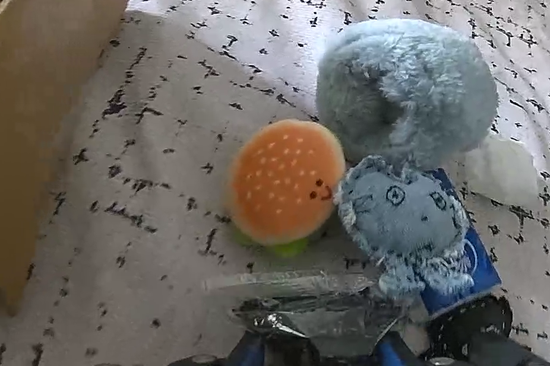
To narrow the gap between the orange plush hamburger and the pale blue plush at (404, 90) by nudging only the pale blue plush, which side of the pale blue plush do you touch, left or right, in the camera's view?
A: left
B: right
B: right

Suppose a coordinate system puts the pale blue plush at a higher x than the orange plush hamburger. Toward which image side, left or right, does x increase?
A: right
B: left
A: right

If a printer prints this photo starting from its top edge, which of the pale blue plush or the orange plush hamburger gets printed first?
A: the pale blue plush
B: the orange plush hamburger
A: the pale blue plush

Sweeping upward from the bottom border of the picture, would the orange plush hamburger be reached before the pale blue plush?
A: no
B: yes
B: yes

